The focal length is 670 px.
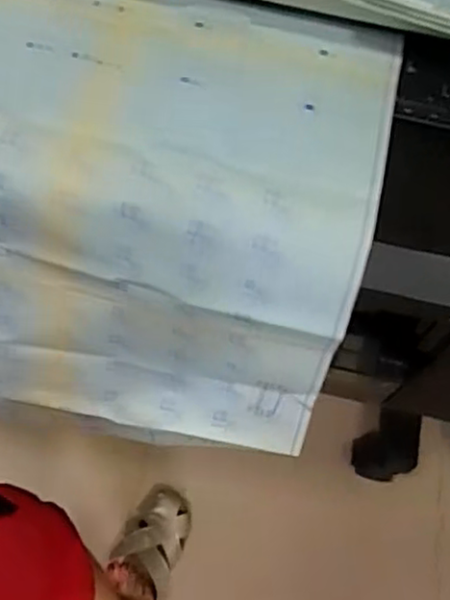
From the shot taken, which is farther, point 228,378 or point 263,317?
point 228,378

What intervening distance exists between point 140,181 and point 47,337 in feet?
0.678

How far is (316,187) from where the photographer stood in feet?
1.910

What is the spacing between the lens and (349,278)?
581 millimetres

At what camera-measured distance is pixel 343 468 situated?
4.424 ft

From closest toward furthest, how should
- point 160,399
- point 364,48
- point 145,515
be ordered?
point 364,48
point 160,399
point 145,515

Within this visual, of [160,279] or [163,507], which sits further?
[163,507]

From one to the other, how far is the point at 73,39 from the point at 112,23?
43 millimetres

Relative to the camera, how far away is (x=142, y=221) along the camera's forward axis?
592mm

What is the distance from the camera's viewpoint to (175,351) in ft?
2.228

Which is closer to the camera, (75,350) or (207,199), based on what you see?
(207,199)

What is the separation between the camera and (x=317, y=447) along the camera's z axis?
137.0cm

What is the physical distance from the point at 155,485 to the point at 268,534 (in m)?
0.242

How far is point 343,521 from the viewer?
130.9 cm

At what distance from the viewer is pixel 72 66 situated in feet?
2.092

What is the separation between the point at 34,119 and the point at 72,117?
0.034 metres

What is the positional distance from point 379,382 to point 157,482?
0.644 metres

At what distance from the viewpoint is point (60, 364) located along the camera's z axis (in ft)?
2.346

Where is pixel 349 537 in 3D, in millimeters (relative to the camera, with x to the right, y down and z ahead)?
(242, 459, 1295)

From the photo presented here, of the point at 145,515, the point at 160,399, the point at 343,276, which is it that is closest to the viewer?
the point at 343,276

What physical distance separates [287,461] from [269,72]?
36.34 inches

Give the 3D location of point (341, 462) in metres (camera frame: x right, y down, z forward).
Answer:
(0.240, 0.332, 1.366)

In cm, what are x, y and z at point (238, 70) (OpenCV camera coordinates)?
(1.4, -21.9, 63.4)
